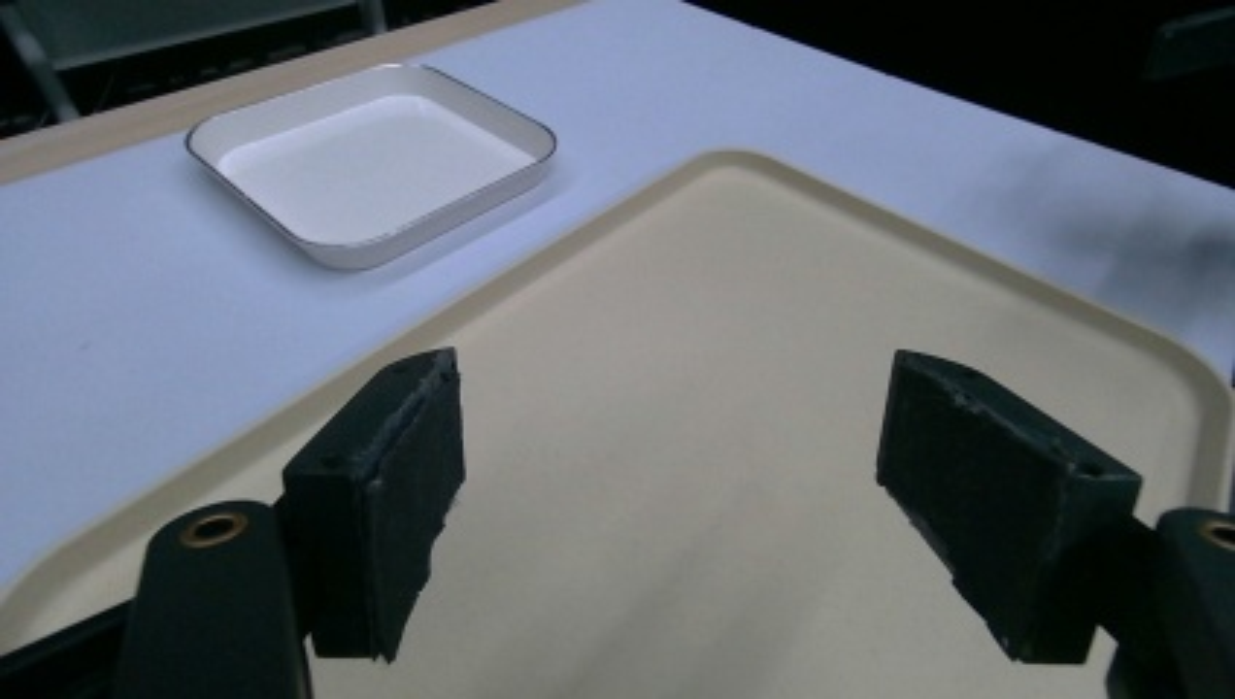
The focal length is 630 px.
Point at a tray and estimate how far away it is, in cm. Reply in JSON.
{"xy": [371, 158], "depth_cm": 36.0}
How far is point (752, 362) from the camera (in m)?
0.269
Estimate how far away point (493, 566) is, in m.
0.200
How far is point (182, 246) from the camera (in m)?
0.298
